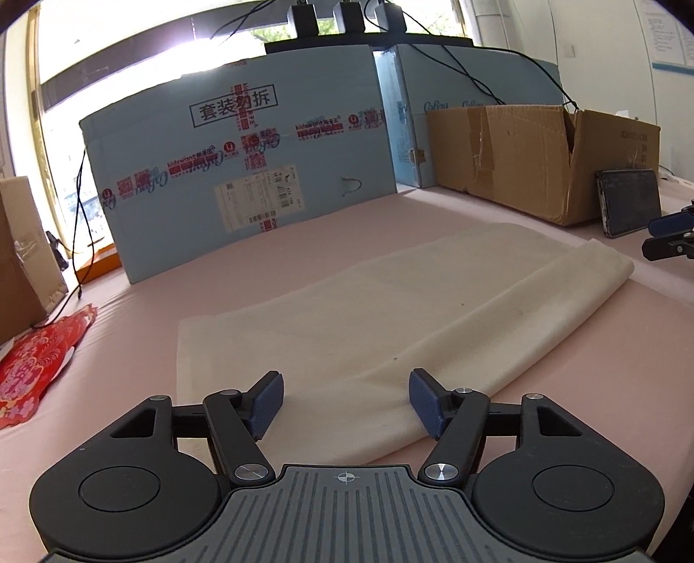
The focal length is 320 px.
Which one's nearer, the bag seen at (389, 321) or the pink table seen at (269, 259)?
The bag is nearer.
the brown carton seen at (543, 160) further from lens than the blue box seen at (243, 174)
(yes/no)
No.
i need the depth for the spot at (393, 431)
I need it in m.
Around 0.133 m.
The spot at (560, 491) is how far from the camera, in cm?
Close to 4.5 cm.
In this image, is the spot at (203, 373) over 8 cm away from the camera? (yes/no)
Yes.
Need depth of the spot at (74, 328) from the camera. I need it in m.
I'd say 0.320 m.
